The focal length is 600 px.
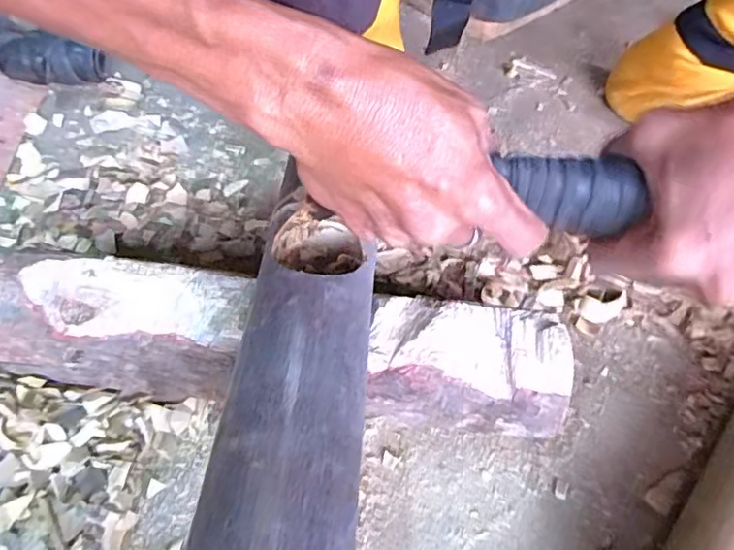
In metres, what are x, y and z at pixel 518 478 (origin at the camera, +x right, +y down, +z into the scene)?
(0.086, 0.116, 0.347)

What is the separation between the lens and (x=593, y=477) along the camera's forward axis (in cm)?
35.2

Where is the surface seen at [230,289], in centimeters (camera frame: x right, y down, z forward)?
(-7.6, 0.8, 32.5)

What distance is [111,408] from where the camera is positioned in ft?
1.079

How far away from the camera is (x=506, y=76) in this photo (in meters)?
0.559

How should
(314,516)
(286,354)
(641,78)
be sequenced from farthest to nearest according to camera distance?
(641,78)
(286,354)
(314,516)

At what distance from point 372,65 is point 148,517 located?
254mm

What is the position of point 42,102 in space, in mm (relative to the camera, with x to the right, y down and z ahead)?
(-263, -140, 470)

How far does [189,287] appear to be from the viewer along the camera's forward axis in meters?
0.322

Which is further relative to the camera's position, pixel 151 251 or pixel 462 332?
pixel 151 251

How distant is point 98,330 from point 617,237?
25.4 cm

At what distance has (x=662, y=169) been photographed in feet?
0.808

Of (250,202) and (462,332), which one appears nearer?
(462,332)

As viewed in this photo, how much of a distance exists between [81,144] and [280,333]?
0.295 metres

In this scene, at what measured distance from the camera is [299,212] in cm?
31.1

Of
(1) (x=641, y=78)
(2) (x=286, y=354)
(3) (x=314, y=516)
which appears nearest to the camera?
(3) (x=314, y=516)

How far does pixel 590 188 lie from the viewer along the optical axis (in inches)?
10.21

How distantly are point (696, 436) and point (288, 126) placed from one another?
0.308 metres

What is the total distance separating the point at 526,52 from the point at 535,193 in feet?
1.213

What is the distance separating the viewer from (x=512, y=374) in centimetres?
32.5

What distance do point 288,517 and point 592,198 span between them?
178mm

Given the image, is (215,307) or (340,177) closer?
(340,177)

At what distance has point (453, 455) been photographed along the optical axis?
13.88 inches
